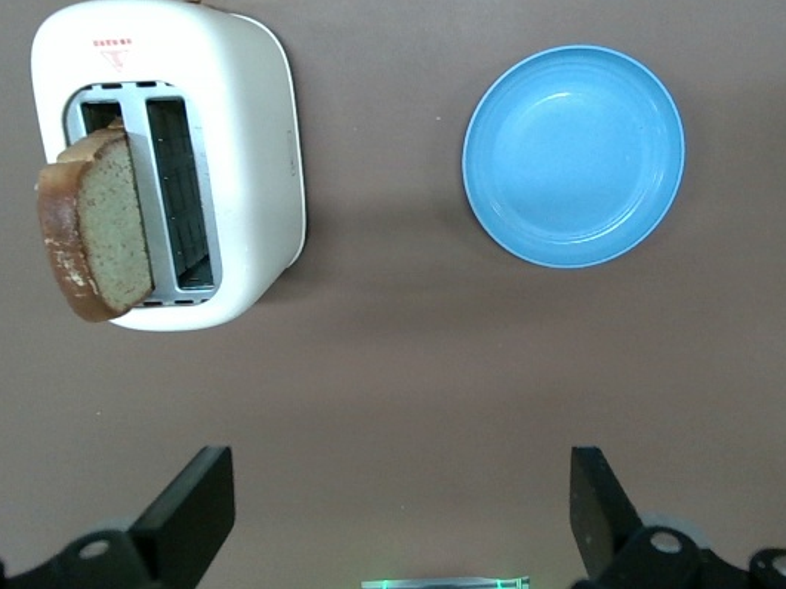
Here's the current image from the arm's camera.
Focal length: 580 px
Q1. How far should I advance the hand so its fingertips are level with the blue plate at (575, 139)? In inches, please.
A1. 14.6 inches

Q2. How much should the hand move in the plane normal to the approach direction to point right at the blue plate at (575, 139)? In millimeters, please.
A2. Right by 133 millimeters, up by 123 millimeters

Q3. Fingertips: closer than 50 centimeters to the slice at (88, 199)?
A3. Yep

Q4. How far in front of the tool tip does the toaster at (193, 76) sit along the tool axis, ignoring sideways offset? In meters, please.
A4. 0.206 meters

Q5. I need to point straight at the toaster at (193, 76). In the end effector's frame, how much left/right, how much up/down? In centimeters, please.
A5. Left by 14.4 centimeters, up by 14.8 centimeters

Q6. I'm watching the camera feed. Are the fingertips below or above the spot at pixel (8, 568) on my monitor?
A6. Above

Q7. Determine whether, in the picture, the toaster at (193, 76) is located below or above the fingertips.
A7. Above

